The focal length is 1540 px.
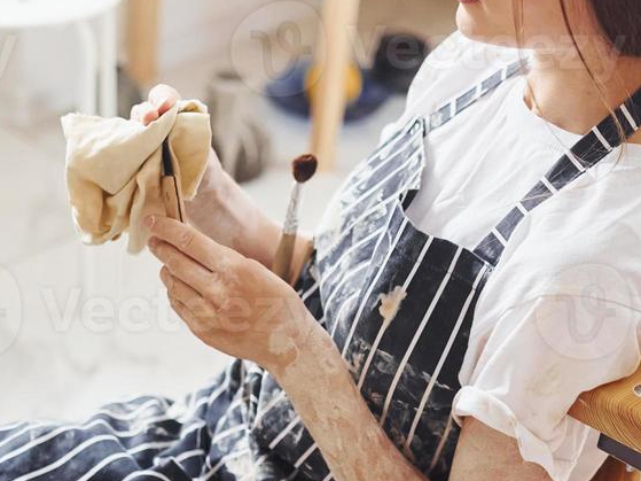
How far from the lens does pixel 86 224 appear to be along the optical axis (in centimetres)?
125

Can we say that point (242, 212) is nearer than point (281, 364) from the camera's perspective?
No

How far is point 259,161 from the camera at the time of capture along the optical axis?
2884 mm

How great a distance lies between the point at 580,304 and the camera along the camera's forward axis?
112 centimetres

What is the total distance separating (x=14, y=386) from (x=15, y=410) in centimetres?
6

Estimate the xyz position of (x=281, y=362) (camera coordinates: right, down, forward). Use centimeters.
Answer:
(-3, 10, 122)

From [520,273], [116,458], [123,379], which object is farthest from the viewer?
[123,379]

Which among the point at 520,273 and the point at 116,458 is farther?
the point at 116,458

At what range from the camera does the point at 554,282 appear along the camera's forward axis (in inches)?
44.7

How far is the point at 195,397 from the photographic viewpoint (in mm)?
1537

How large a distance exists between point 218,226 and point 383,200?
20 centimetres

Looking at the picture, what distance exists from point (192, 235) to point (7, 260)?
1.47 m

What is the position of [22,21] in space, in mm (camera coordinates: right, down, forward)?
(-428, -314, 2249)

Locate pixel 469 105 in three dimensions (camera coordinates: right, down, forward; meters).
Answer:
(0.13, -0.12, 1.39)

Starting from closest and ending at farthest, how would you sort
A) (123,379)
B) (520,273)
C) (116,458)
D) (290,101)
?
(520,273) < (116,458) < (123,379) < (290,101)

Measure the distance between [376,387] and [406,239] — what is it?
13cm

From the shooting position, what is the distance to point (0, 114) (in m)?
3.05

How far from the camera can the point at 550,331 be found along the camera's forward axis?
1.11 metres

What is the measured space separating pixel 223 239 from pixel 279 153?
1.55 m

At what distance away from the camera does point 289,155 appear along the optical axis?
3029mm

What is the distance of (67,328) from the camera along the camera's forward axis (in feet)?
8.13

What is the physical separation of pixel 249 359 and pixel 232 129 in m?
1.60

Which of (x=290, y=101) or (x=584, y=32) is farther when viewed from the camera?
(x=290, y=101)
